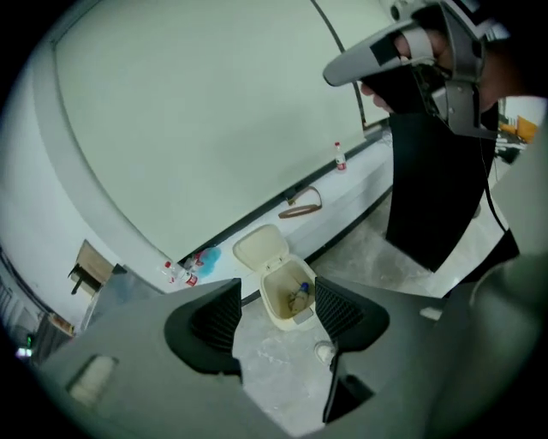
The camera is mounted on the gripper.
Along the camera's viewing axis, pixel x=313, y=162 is 78.6 cm out.
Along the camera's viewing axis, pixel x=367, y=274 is 65.2 cm out.
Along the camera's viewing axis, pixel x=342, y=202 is 73.0 cm out.
